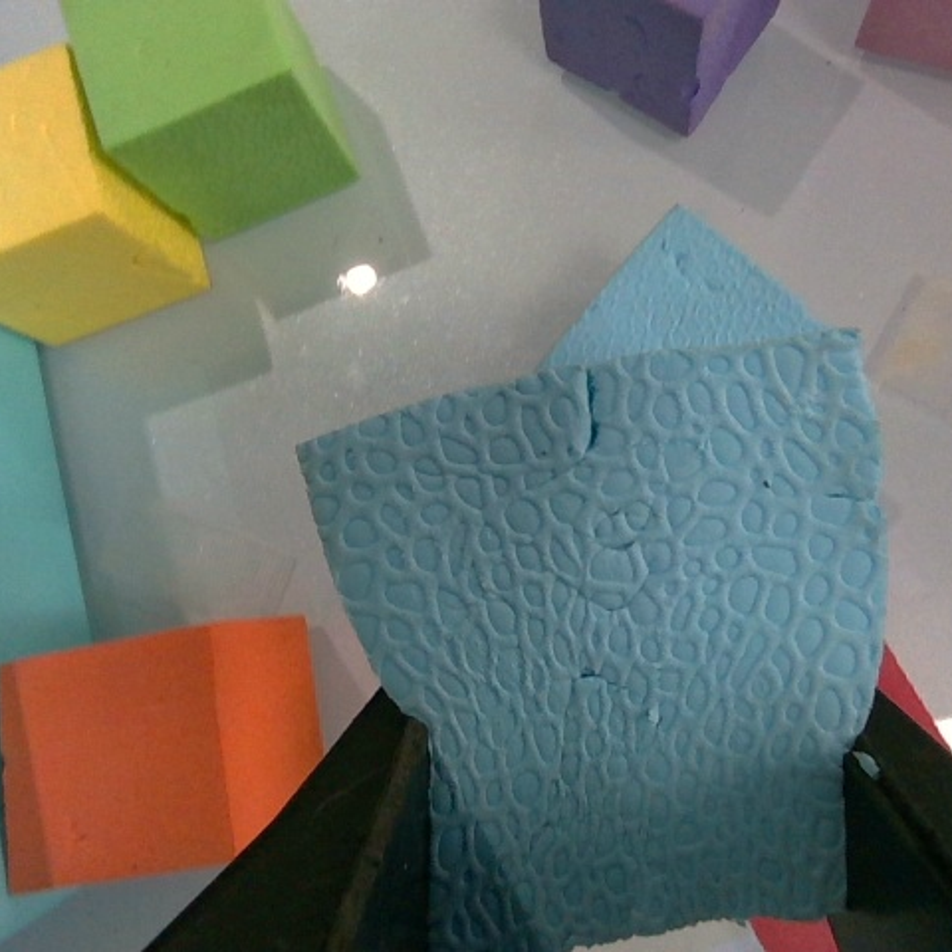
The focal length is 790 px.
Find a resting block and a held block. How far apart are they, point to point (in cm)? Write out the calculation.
Resting block: pixel (699, 276), depth ≈ 19.6 cm
Held block: pixel (619, 595), depth ≈ 7.9 cm
Gap across the image ≈ 7.1 cm
Depth gap = 19.6 − 7.9 = 11.7 cm
Total distance = √(gap across the image² + depth gap²) = √(7.1² + 11.7²) = 13.7 cm
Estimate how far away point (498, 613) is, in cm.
8.0
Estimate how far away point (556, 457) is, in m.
0.079
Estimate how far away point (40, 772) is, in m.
0.194
